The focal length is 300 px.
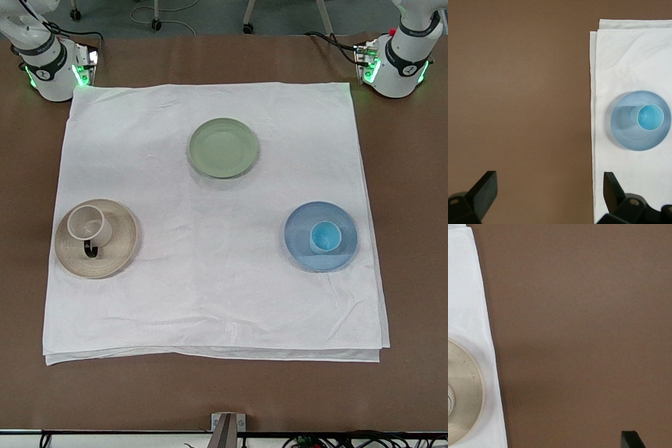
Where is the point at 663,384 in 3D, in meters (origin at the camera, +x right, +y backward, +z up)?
(0.203, -0.599, -0.095)

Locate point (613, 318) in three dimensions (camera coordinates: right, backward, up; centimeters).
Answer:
(10.4, -58.7, 3.5)

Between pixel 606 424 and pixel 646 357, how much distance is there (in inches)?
6.05

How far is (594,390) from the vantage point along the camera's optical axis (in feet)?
1.958

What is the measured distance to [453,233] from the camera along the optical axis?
563 mm

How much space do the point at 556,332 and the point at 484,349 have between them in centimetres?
14.4

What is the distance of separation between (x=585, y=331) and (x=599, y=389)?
0.383 feet

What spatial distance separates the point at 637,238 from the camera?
1.894 feet

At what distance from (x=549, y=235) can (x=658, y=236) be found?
20.8 centimetres

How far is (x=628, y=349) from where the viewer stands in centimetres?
59.2

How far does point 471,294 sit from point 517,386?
7.81 inches

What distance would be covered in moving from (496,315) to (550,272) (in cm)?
13.3

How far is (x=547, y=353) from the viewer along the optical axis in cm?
58.9

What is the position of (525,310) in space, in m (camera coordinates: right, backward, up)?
(-0.068, -0.582, 0.048)

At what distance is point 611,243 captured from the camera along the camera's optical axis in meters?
0.577

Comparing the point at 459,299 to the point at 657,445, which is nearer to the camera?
the point at 459,299

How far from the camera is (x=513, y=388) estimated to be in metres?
0.593

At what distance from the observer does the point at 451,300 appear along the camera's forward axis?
1.873 feet

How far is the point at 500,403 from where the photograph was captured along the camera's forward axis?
58.8 cm
